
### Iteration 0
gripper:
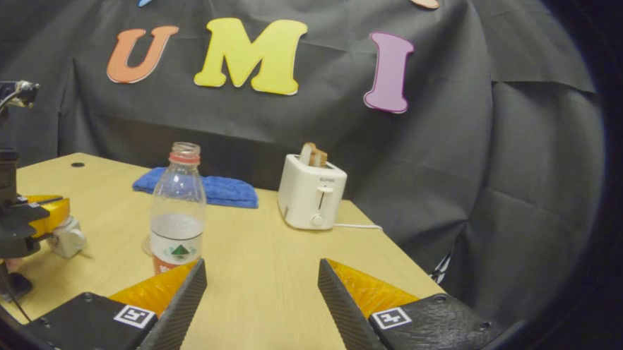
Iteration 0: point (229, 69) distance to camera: 0.64 m

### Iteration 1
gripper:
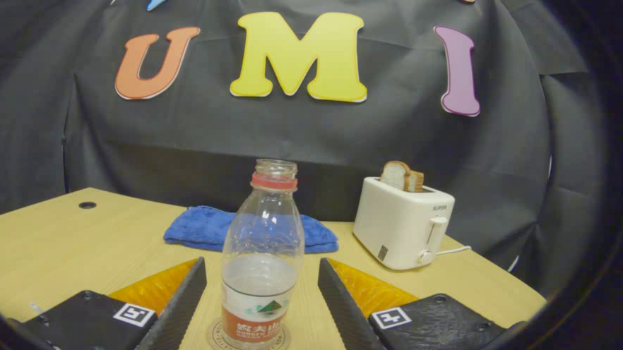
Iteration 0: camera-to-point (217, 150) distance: 0.70 m
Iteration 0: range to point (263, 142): 0.70 m
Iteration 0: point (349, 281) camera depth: 0.12 m
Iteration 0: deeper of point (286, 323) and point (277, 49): point (277, 49)
